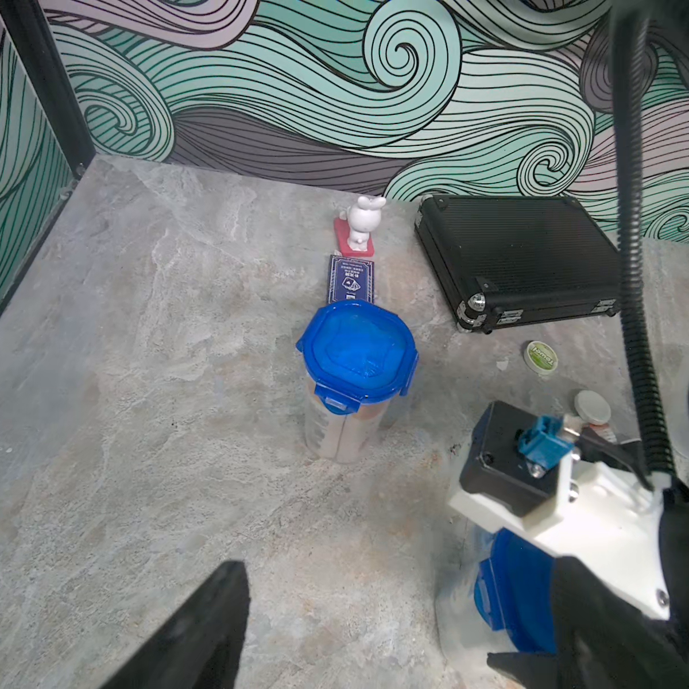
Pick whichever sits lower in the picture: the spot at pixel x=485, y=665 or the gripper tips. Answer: the spot at pixel x=485, y=665
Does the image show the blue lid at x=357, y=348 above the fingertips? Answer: yes
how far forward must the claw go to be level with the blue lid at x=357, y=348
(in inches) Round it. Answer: 8
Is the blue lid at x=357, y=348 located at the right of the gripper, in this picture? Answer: no
